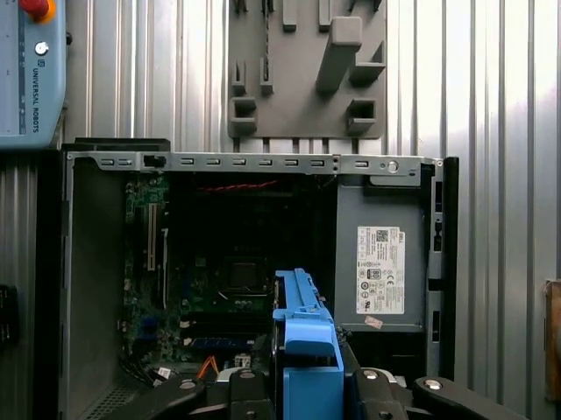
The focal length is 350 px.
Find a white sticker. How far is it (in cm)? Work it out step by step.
Pixel: (380, 244)
Edge pixels: (380, 227), (380, 313)
Apparent span = 313 − 227 = 86 px
Physical span ≈ 7.7 cm
Depth = focal length × physical span ÷ apparent span = 350 × 7.7 ÷ 86 = 31.3 cm
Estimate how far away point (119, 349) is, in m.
0.438
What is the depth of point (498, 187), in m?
0.462
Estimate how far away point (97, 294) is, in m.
0.377
